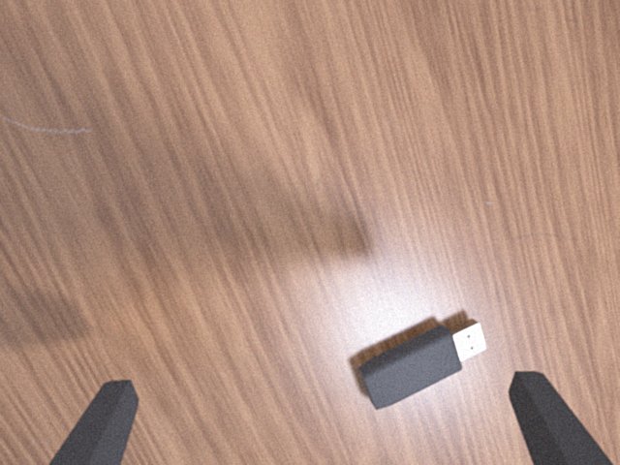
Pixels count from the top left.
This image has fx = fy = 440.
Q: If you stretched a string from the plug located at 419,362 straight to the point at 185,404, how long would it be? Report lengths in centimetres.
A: 8.3
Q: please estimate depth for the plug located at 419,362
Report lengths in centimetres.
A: 16.0
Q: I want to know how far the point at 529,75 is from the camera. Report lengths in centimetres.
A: 15.5
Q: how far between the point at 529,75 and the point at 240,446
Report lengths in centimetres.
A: 16.7
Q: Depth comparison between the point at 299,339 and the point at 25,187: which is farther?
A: point at 299,339
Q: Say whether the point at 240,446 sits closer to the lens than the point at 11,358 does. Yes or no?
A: no
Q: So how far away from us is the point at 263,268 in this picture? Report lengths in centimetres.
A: 14.7
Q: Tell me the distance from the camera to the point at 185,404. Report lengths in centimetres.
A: 15.0
